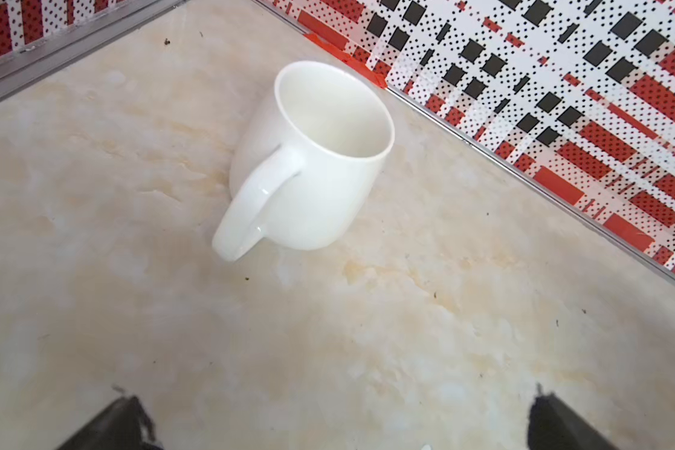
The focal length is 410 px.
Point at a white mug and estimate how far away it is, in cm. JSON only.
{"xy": [312, 151], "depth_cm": 21.7}
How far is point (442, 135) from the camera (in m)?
0.459
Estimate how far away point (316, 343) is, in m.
0.249
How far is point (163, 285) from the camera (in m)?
0.229
